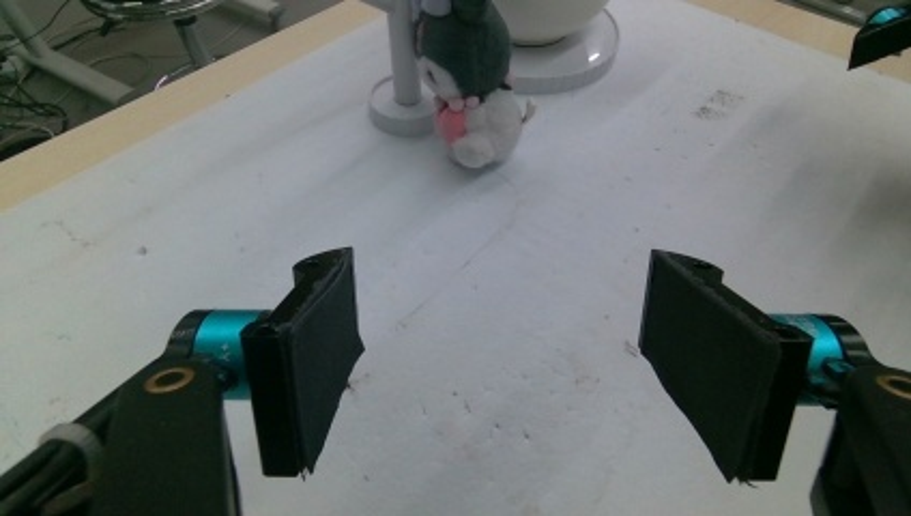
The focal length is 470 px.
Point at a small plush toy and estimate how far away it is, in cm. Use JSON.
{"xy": [463, 41], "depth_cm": 25.4}
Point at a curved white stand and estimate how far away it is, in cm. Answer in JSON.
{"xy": [557, 67], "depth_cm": 36.8}
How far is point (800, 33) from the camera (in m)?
0.466
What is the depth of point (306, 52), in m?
0.420
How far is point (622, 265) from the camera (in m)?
0.275
